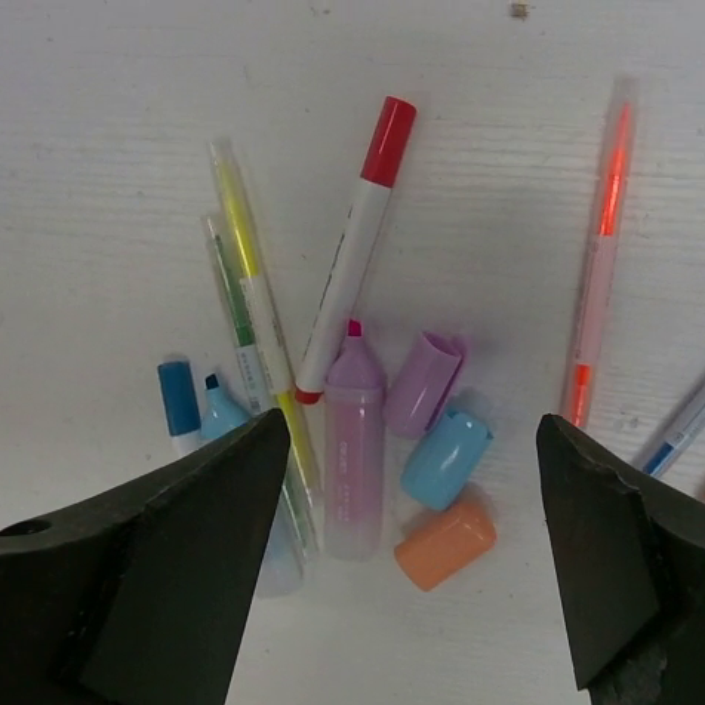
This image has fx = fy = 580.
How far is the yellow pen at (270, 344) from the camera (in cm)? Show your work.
Physical size ≈ 17.3 cm
Endpoints: (224, 139), (315, 541)
Size in pixels = √((315 - 224)² + (541 - 139)²) = 412 px
Depth = focal length · physical size / size in pixels = 580 · 17.3 / 412 = 24.4 cm
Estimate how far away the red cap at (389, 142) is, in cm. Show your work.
Physical size ≈ 3.0 cm
Endpoints: (375, 183), (403, 102)
Size in pixels = √((403 - 375)² + (183 - 102)²) = 86 px
Depth = focal length · physical size / size in pixels = 580 · 3.0 / 86 = 20.2 cm
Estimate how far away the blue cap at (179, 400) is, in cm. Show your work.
Physical size ≈ 3.1 cm
Endpoints: (172, 361), (185, 432)
Size in pixels = √((185 - 172)² + (432 - 361)²) = 72 px
Depth = focal length · physical size / size in pixels = 580 · 3.1 / 72 = 25.0 cm
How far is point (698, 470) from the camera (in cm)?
23.2
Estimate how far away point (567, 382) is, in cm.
23.1
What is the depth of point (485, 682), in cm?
26.9
